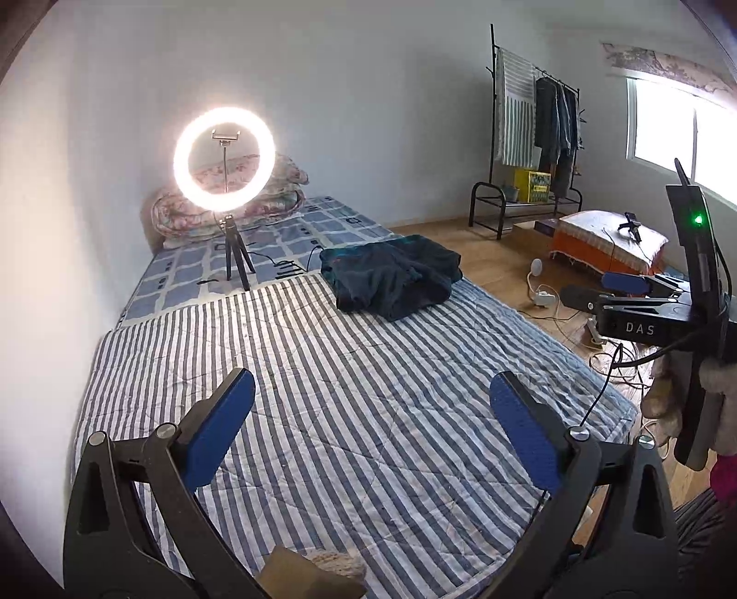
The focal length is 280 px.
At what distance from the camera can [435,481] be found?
29.7cm

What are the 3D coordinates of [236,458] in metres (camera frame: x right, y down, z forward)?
(-0.187, 0.234, 0.311)

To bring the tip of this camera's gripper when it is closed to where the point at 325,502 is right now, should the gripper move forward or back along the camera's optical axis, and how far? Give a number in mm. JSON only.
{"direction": "forward", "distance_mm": 140}

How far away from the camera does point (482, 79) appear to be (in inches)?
68.83

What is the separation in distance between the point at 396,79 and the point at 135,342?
2053 millimetres

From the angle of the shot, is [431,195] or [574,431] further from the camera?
[431,195]

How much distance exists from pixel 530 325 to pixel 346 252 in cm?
49.8

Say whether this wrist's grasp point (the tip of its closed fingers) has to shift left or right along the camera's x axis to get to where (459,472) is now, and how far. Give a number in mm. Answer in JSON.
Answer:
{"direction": "right", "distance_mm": 118}

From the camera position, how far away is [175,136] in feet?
3.840

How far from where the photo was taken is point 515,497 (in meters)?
0.258

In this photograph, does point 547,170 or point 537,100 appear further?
point 547,170

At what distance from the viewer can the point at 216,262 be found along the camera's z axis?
88.6cm

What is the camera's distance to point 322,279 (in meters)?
0.756

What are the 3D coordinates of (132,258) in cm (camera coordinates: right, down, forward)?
(-99.3, -13.7, 86.2)

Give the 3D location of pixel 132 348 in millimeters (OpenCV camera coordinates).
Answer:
(-562, 135, 480)

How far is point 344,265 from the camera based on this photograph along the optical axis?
2.241ft

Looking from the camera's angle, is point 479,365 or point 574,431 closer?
point 574,431

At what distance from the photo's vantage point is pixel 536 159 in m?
2.015

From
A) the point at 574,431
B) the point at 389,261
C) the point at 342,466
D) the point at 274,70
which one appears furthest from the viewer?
the point at 274,70

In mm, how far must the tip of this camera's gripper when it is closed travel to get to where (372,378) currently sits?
347

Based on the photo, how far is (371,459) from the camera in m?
0.331

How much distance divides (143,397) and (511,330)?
2.507 feet

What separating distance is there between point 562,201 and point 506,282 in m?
1.831

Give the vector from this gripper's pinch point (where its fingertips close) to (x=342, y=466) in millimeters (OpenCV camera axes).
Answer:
(-36, 197, 188)

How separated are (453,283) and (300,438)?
1.801ft

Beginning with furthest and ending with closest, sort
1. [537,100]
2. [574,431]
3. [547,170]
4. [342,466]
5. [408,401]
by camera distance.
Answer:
[547,170]
[537,100]
[408,401]
[342,466]
[574,431]

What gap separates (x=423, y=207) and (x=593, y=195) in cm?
216.3
